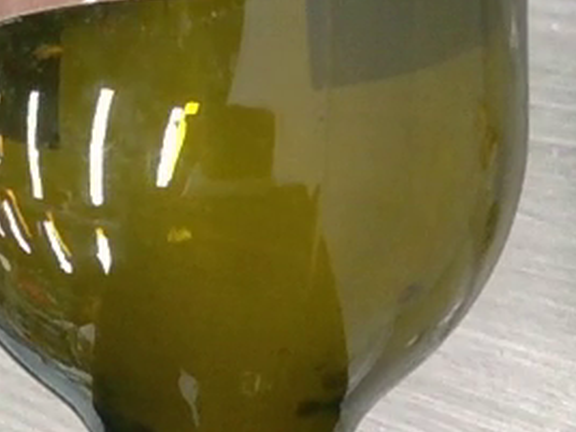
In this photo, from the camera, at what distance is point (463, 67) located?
9.5 centimetres

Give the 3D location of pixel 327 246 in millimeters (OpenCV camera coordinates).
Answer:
(4, 3, 89)

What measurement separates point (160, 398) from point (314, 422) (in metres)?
0.017

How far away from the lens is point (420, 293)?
3.78 inches

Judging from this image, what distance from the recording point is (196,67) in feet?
0.281

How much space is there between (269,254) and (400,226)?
0.014m

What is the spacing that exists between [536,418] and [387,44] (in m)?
0.312

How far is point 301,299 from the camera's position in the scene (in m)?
0.090

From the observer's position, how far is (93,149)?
8.6cm

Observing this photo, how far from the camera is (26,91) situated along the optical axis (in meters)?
0.087

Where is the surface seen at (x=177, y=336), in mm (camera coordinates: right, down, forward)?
(-11, 12, 90)

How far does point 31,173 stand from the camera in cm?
8.9

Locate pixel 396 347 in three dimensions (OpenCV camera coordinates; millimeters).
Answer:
(11, 14, 99)

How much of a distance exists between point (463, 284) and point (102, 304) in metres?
0.039

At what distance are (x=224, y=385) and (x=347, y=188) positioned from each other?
0.023 m

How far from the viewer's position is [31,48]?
0.087 meters

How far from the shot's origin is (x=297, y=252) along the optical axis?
0.089 metres
